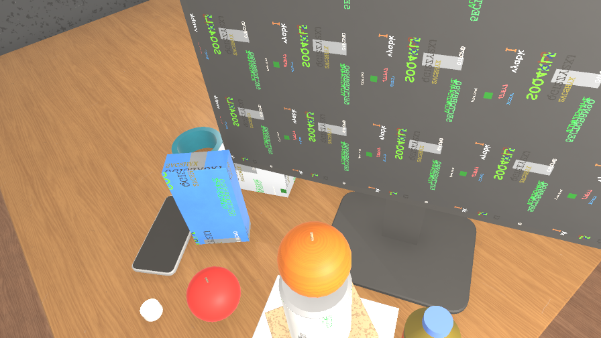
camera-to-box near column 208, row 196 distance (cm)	57
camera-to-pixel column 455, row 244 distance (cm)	62
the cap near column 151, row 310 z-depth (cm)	58
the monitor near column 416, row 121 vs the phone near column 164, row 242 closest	monitor
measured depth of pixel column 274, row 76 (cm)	47
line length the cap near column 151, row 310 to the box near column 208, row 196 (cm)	18
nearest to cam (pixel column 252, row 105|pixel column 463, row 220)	pixel column 252, row 105
